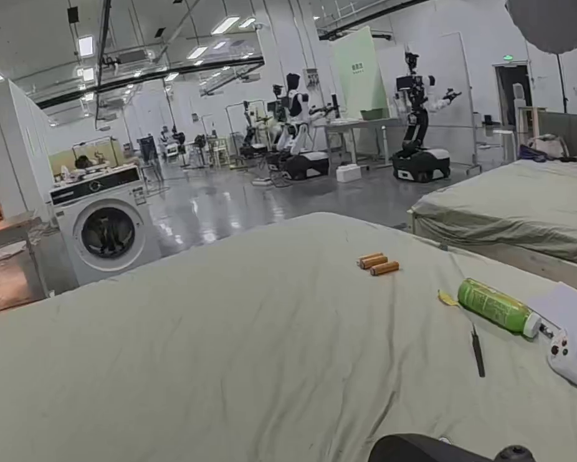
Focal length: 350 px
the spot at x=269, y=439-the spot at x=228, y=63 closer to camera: the spot at x=269, y=439
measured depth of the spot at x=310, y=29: 7.1 metres
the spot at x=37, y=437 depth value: 0.4 metres
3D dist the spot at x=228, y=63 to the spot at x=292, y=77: 3.7 metres
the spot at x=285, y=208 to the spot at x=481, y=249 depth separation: 2.4 metres
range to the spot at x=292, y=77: 5.1 metres
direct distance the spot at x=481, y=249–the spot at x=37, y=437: 1.8 metres
